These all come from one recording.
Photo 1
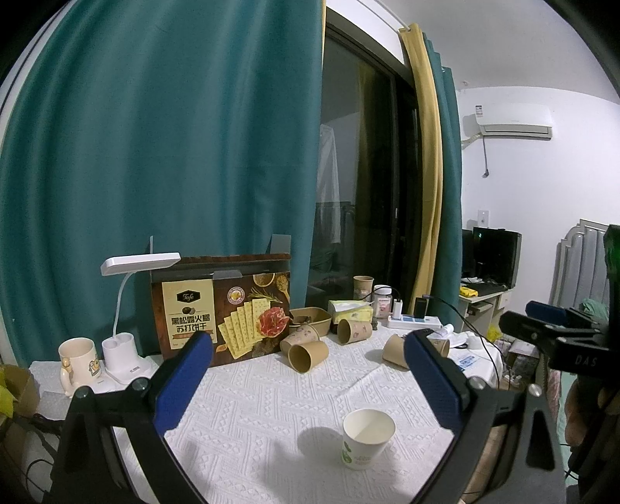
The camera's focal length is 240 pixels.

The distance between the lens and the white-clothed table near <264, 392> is 428 millimetres.
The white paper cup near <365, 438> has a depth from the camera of 231 millimetres.
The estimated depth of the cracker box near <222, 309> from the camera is 490 millimetres.
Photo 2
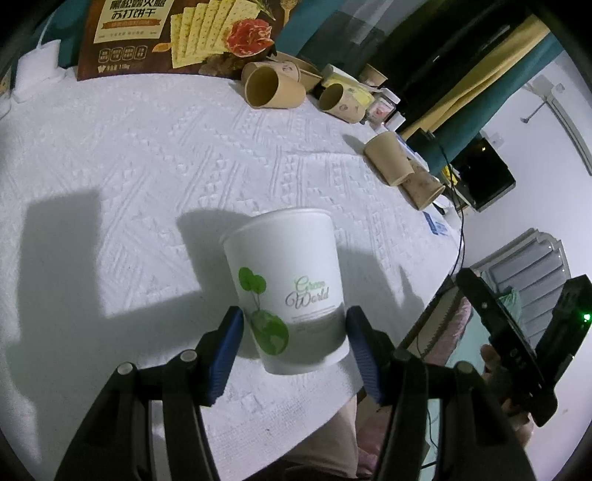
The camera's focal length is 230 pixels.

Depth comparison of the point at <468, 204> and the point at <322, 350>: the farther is the point at <468, 204>.
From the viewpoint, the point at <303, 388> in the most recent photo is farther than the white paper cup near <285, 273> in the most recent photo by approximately 42 millimetres.
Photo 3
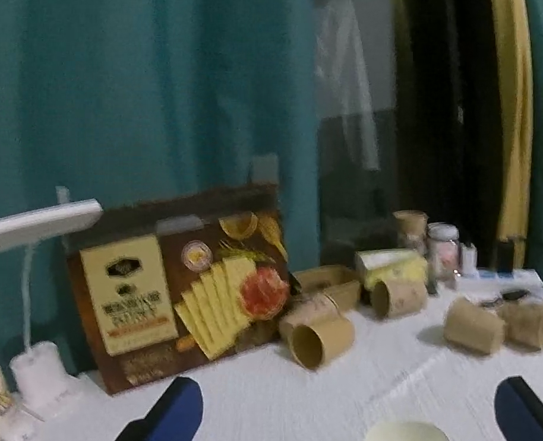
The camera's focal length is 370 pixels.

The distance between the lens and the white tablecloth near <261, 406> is 418 millimetres.
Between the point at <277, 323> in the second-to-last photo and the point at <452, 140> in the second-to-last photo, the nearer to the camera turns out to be the point at <277, 323> in the second-to-last photo.
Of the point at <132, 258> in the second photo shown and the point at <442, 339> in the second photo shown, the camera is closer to the point at <132, 258> in the second photo shown.
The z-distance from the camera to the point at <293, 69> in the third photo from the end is 521 millimetres.
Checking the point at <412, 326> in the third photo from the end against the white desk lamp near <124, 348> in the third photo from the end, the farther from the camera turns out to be the point at <412, 326> in the third photo from the end.
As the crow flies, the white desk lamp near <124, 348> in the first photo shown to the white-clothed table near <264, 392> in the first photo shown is 327 millimetres.
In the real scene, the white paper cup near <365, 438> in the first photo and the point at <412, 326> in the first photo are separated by 561 millimetres, point to point.
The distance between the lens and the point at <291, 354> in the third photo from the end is 530 millimetres.
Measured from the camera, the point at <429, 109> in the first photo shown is 976 millimetres away.
